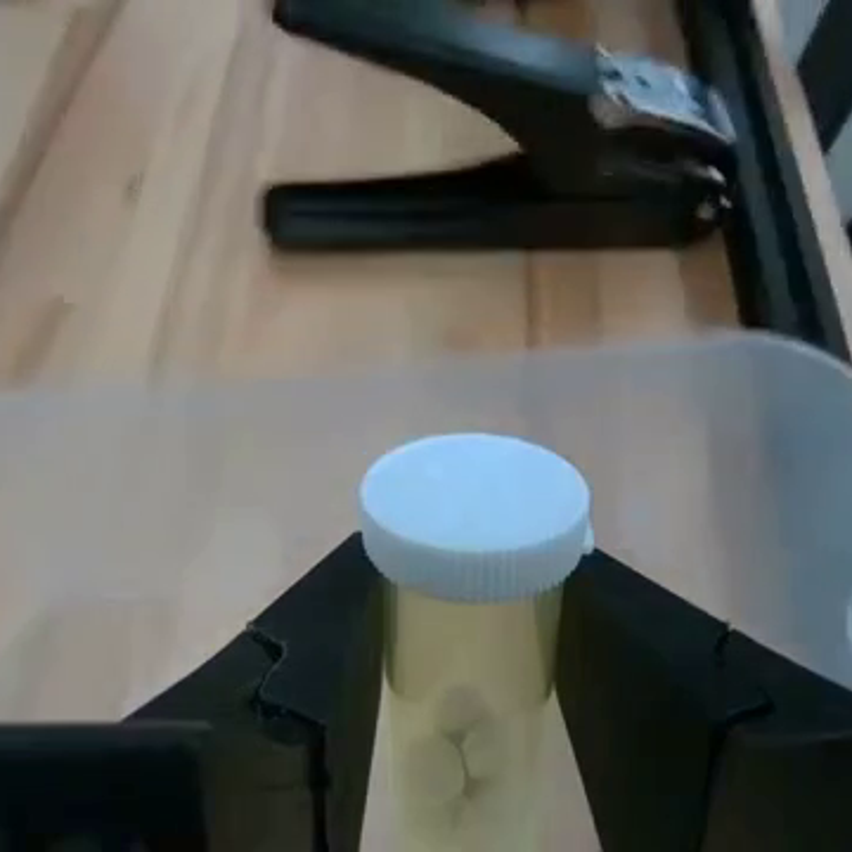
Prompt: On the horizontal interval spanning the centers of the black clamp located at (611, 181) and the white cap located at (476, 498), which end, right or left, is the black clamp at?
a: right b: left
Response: a: right

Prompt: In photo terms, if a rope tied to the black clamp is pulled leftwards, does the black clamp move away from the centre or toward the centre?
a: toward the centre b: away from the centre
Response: a: toward the centre

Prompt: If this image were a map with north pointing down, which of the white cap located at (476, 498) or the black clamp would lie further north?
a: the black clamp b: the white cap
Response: b: the white cap

